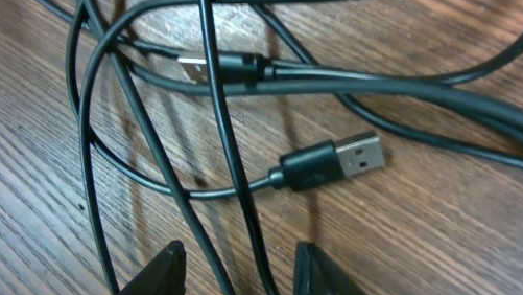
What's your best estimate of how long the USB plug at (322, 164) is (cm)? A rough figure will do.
3 centimetres
